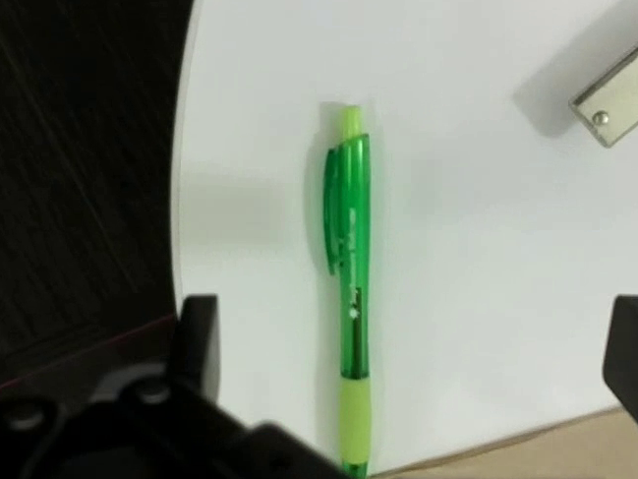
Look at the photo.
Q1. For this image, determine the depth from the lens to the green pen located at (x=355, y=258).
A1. 9.3 inches

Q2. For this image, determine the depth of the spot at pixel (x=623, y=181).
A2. 9.3 inches

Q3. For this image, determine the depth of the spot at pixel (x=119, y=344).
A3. 38.2 inches

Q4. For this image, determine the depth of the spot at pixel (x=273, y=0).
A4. 8.6 inches

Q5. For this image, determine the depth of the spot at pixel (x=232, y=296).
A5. 9.7 inches

